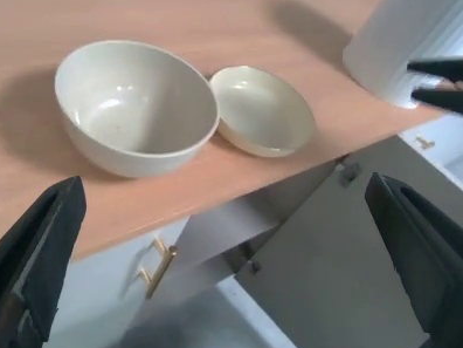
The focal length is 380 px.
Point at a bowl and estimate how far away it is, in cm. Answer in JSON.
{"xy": [137, 102], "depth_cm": 39.9}
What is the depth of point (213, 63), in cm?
50.5
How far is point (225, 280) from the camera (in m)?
1.170
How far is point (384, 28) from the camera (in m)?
0.554
